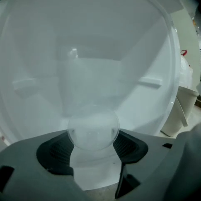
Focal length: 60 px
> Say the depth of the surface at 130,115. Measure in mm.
Roughly 275 millimeters.
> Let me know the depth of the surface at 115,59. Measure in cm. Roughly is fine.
The surface at 115,59 sits about 18 centimeters away.
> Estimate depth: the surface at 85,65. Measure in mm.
The depth is 163 millimeters.
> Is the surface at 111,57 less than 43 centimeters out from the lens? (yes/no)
yes
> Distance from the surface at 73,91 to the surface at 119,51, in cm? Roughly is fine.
20 centimeters
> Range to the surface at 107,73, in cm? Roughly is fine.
Roughly 19 centimeters from the viewpoint.
